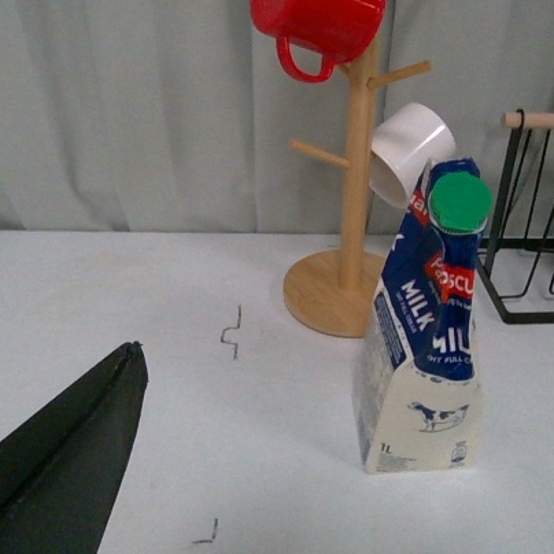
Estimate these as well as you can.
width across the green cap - 31 mm
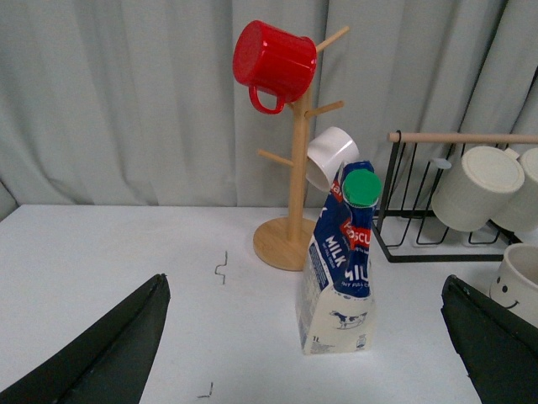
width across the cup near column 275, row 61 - 92 mm
